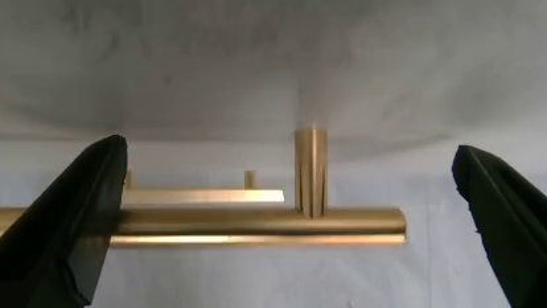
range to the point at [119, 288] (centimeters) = 52.7
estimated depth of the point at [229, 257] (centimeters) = 54.6
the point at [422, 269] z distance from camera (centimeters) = 58.3
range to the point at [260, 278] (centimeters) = 55.4
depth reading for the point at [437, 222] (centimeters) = 58.6
